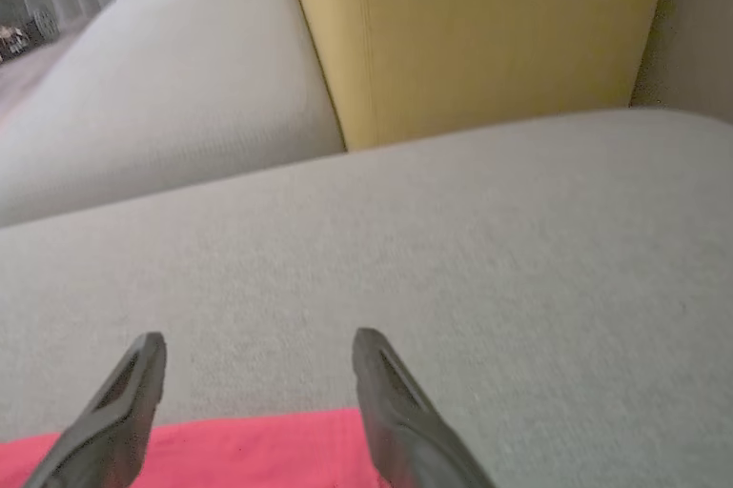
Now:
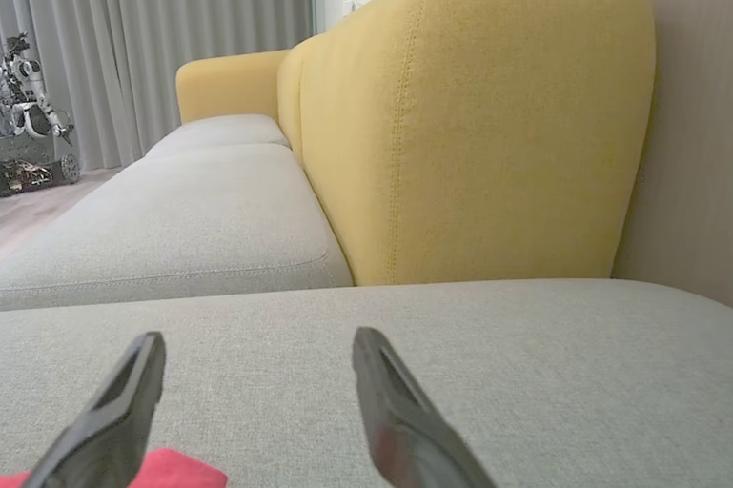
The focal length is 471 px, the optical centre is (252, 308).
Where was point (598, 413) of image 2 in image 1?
[545, 308]
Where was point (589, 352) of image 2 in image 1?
[558, 226]
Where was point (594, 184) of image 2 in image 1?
out of view
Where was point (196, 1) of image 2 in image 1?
out of view
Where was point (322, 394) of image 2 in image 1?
[261, 312]
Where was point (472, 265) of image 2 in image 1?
[464, 106]
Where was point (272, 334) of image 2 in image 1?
[221, 241]
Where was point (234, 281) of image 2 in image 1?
[207, 161]
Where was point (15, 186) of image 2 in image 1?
out of view
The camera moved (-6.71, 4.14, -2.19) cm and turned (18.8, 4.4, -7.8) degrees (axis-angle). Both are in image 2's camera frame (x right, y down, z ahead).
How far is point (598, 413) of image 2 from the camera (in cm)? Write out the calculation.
Same point in image 1: (545, 308)
Lens distortion: small
Without the rotation = (545, 308) rotated by (-18.8, -4.4, 7.8) degrees = (501, 504)
Disparity in x = 501 - 598 = -97 px
Pixels from centre = 501 - 252 = 249 px
Depth = (focal length × move right - pixels from centre × move ahead) / disparity = (471 × (-6.71) - 249 × (-2.19)) / (-97) = (-3160.41 - (-545.31)) / (-97) = -2615.1 / (-97) = 27.0 cm
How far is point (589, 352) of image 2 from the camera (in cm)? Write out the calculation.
Same point in image 1: (558, 226)
Lens distortion: small
Without the rotation = (558, 226) rotated by (-18.8, -4.4, 7.8) degrees = (509, 420)
Disparity in x = 509 - 589 = -80 px
Pixels from centre = 509 - 252 = 257 px
Depth = (focal length × move right - pixels from centre × move ahead) / disparity = (471 × (-6.71) - 257 × (-2.19)) / (-80) = (-3160.41 - (-562.83)) / (-80) = -2597.58 / (-80) = 32.5 cm
